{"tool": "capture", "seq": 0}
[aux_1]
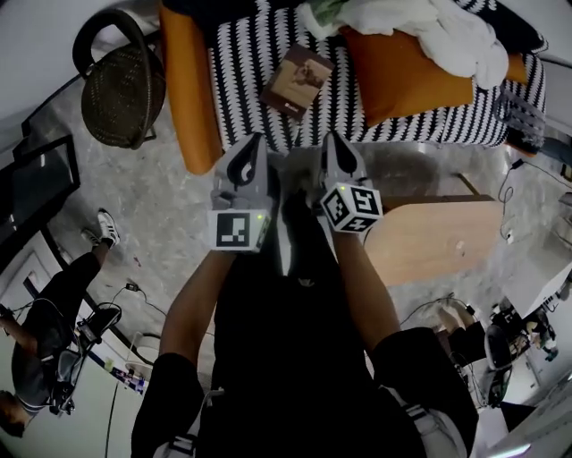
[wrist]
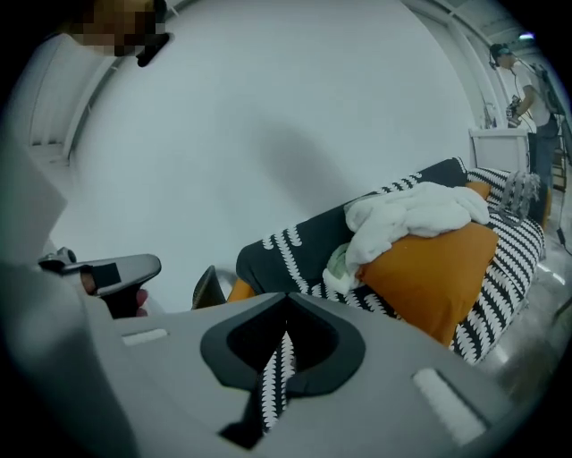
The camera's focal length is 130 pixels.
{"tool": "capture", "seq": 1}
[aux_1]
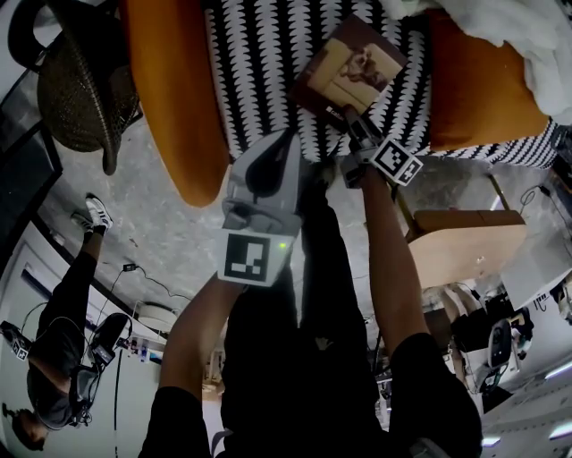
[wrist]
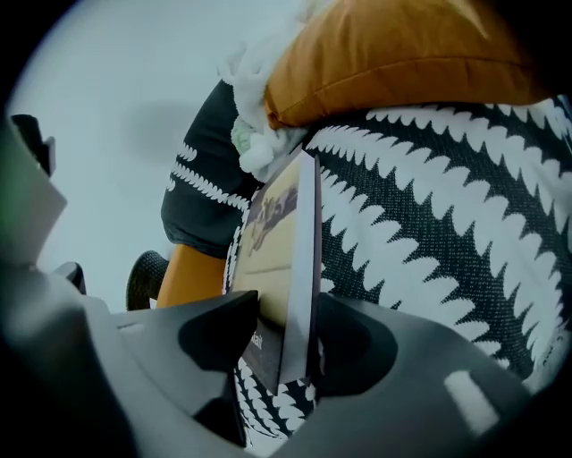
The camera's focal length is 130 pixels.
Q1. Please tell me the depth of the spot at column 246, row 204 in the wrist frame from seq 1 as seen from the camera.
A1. The spot at column 246, row 204 in the wrist frame from seq 1 is at a depth of 408 millimetres.

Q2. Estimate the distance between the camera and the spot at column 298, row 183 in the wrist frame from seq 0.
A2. The estimated depth of the spot at column 298, row 183 in the wrist frame from seq 0 from the camera is 582 millimetres.

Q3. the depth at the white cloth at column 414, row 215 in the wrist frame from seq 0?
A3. The scene depth at the white cloth at column 414, row 215 in the wrist frame from seq 0 is 357 millimetres.

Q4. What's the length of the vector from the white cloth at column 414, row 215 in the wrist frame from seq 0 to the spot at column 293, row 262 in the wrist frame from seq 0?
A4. As the crow flies, the white cloth at column 414, row 215 in the wrist frame from seq 0 to the spot at column 293, row 262 in the wrist frame from seq 0 is 498 millimetres.

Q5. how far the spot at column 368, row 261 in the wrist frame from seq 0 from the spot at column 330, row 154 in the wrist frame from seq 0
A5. Taking depth into account, the spot at column 368, row 261 in the wrist frame from seq 0 and the spot at column 330, row 154 in the wrist frame from seq 0 are 458 millimetres apart.

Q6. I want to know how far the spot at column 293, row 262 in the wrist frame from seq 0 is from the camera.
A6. The z-distance from the camera to the spot at column 293, row 262 in the wrist frame from seq 0 is 585 millimetres.

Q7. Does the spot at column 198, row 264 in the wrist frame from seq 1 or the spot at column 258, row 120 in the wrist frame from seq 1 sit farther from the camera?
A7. Given the spot at column 198, row 264 in the wrist frame from seq 1 and the spot at column 258, row 120 in the wrist frame from seq 1, the farther one from the lens is the spot at column 198, row 264 in the wrist frame from seq 1.

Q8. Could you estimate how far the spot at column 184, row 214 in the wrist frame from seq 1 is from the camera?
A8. Seen from the camera, the spot at column 184, row 214 in the wrist frame from seq 1 lies at a depth of 391 millimetres.

